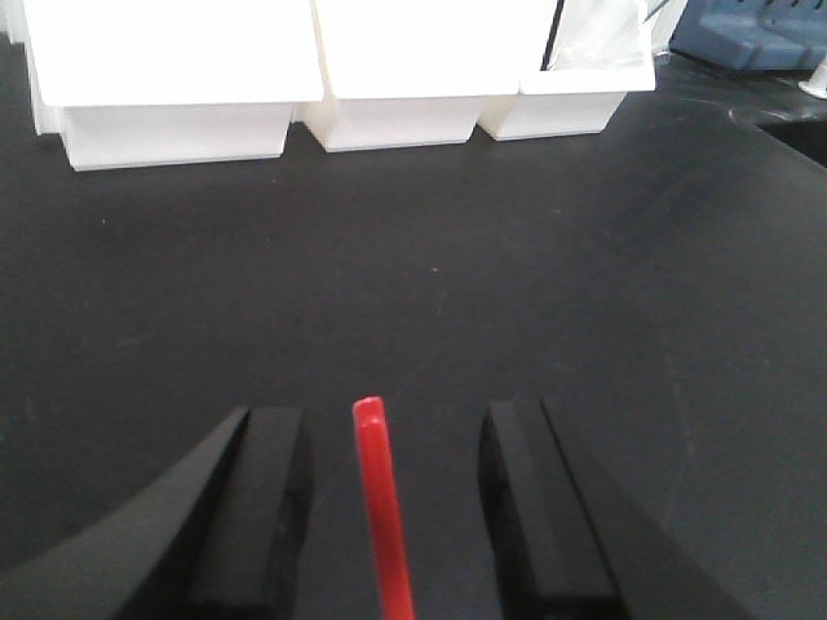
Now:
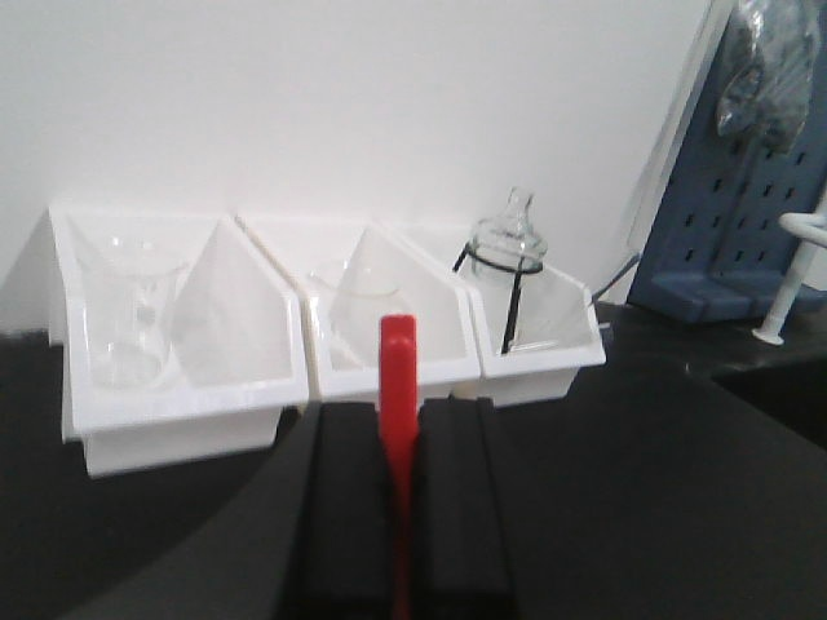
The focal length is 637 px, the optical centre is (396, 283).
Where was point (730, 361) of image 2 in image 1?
[775, 110]
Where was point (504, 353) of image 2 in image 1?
[543, 71]
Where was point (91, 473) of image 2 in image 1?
[74, 165]
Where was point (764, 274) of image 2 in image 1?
[817, 26]
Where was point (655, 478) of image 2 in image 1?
[696, 211]
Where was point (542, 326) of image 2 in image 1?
[585, 48]
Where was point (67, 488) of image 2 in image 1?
[51, 182]
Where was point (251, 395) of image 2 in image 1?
[255, 86]
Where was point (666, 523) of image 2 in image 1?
[707, 250]
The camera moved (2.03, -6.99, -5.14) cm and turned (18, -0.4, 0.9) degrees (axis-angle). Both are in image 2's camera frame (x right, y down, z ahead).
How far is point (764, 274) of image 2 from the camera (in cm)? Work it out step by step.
Same point in image 1: (817, 26)
Lens distortion: small
Without the rotation = (817, 26) rotated by (-18, 0.4, -0.9) degrees = (790, 232)
Shift in y = 232 - 274 = -42 px
Pixels from centre = 232 - 283 = -51 px
Depth = (focal length × move down - pixels from centre × move ahead) / shift = (637 × (-6.99) - (-51) × (-5.14)) / (-42) = (-4452.63 - 262.14) / (-42) = -4714.77 / (-42) = 112.3 cm
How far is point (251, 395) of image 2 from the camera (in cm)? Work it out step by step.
Same point in image 1: (255, 86)
Lens distortion: small
Without the rotation = (255, 86) rotated by (-18, 0.4, -0.9) degrees = (264, 294)
Shift in y = 294 - 395 = -101 px
Pixels from centre = 294 - 283 = 11 px
Depth = (focal length × move down - pixels from centre × move ahead) / shift = (637 × (-6.99) - 11 × (-5.14)) / (-101) = (-4452.63 - (-56.54)) / (-101) = -4396.09 / (-101) = 43.5 cm
